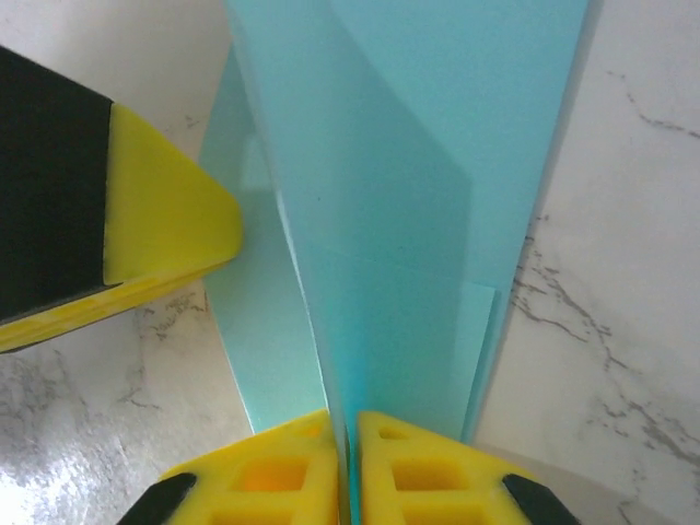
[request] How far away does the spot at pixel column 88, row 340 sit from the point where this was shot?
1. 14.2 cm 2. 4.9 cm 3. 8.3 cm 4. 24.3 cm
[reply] 1.
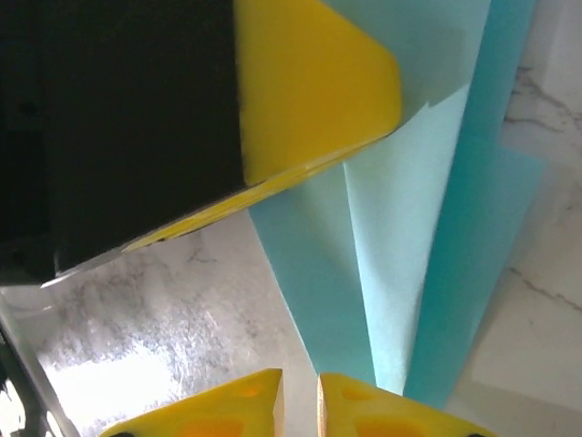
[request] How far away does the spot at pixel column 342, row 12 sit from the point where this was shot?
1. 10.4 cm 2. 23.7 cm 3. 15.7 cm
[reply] 1.
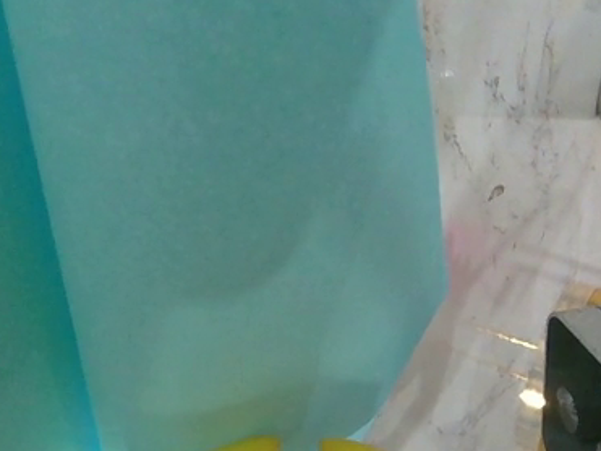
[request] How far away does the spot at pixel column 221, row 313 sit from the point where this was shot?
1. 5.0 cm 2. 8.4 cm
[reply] 2.
